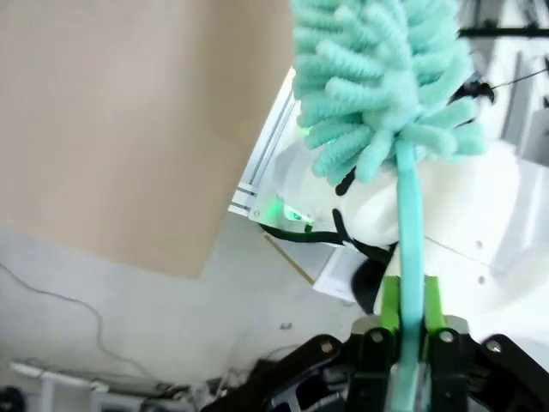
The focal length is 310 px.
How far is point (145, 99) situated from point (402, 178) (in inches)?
12.44

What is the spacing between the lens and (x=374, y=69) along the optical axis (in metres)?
0.12

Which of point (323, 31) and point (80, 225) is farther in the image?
point (80, 225)

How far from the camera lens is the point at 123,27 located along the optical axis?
270mm

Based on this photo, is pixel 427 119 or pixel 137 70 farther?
pixel 137 70

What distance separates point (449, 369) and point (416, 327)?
3.3 cm

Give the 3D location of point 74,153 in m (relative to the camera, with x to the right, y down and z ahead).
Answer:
(-0.224, -0.075, 0.279)

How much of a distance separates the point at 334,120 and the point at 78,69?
292 mm

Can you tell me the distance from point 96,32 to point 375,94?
1.036 feet

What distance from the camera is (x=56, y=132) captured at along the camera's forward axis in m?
0.26

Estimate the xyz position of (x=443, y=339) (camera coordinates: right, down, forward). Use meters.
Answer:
(0.058, 0.042, 0.095)

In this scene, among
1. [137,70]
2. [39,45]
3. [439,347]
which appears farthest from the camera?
[137,70]

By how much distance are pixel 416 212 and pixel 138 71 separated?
33.4cm

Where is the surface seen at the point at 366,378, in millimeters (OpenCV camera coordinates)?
(27, 49, 87)

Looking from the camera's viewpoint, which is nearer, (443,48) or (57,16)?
(443,48)

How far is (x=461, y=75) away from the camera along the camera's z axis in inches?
4.66

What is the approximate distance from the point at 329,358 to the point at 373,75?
11.5 centimetres

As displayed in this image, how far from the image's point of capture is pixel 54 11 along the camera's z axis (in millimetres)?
205

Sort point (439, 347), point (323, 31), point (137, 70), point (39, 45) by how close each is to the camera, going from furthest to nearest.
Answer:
point (137, 70) → point (39, 45) → point (323, 31) → point (439, 347)

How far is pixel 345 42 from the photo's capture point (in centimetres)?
12.5

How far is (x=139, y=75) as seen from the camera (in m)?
0.31

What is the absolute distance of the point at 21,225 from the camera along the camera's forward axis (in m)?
0.25

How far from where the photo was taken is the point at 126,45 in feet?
0.93
